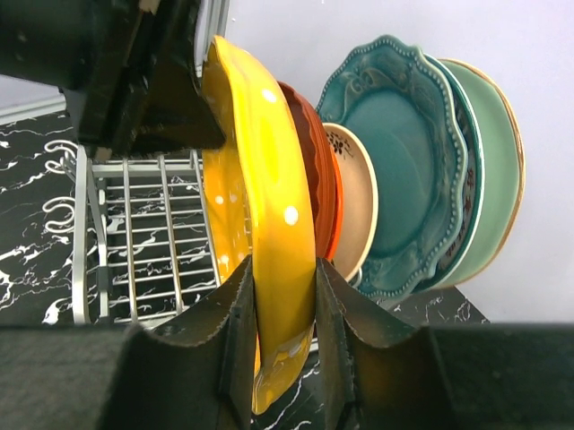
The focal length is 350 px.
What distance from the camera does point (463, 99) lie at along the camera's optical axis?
0.212 meters

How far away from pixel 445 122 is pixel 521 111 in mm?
308

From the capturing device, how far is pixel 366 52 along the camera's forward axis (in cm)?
27.3

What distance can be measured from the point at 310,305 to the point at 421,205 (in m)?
0.151

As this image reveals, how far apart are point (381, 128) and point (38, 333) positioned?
0.284m

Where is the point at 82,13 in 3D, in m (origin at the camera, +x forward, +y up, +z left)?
(0.144, 0.085, 0.087)

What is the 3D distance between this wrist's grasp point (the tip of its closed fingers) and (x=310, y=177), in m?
0.073

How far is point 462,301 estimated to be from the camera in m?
0.613

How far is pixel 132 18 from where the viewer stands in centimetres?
13.9

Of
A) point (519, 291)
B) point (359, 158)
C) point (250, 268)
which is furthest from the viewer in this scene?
point (519, 291)

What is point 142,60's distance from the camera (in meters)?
0.162

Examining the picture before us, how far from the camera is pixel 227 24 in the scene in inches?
29.47

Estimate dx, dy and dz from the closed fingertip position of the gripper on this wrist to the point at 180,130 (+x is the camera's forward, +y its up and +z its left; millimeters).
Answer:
(62, 73, 64)

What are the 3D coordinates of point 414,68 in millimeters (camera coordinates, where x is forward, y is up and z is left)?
(227, 98, -81)

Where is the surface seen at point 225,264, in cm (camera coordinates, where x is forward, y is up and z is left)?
(27.1, -3.5, 5.0)

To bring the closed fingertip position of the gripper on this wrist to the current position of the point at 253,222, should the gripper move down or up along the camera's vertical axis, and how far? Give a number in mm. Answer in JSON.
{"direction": "up", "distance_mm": 18}

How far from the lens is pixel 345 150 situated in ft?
0.982

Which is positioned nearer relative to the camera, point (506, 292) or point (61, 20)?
point (61, 20)

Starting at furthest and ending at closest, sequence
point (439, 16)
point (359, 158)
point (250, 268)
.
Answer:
1. point (439, 16)
2. point (359, 158)
3. point (250, 268)

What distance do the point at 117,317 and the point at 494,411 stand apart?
47.7cm

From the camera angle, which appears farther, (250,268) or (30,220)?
(30,220)

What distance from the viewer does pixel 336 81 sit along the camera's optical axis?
315 mm

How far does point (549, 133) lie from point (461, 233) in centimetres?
31.4

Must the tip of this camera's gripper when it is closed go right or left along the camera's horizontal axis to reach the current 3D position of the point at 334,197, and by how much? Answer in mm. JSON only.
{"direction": "right", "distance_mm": 30}

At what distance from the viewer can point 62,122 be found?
22.20 inches

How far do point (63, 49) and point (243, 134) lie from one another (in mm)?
92

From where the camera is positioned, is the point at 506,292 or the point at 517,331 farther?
the point at 506,292
